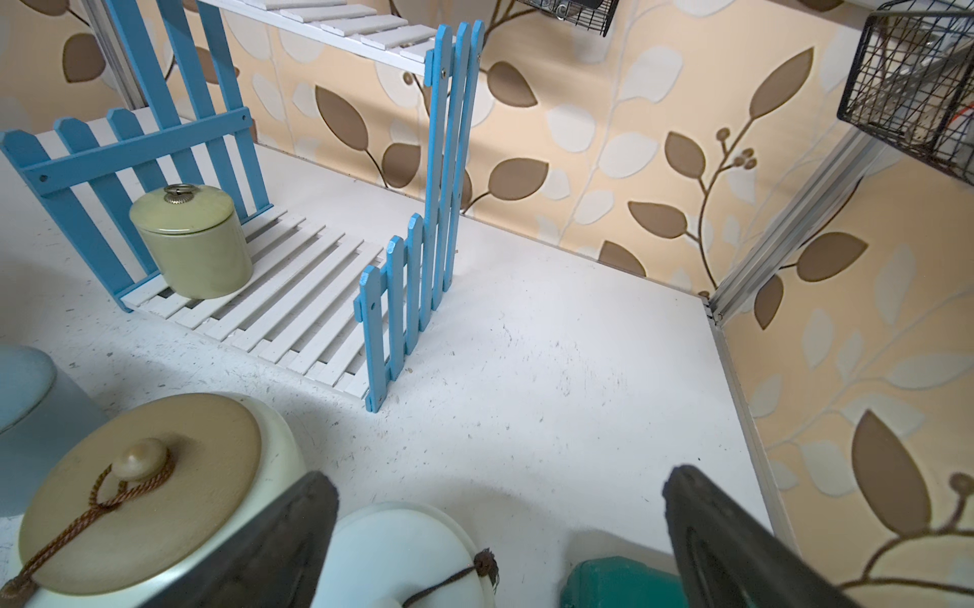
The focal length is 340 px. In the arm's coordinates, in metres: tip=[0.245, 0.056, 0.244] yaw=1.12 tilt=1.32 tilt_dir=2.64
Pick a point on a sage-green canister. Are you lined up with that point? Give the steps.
Sage-green canister: pixel (184, 218)
Going straight down, the gripper lands at: (449, 593)
Offset right in the picture ≈ -0.280 m
Offset up in the picture ≈ 0.251 m
Picture right, in the arm's axes = (cos(yaw), sin(yaw)) = (cos(1.12), sin(1.12)) = (0.436, 0.900)
Picture up, in the arm's axes = (-sin(yaw), cos(yaw)) = (-0.900, 0.436)
Move = offset right × picture right + offset up × picture up = -0.280 × (0.436, 0.900) + 0.251 × (-0.900, 0.436) = (-0.348, -0.143) m
Target = tip + move = (0.245, 0.056) + (-0.348, -0.143) = (-0.103, -0.087) m
Distance to move = √((-0.348)² + (-0.143)²) = 0.376 m
Lined up (within 0.02 m)? 0.376 ≥ 0.02, so no
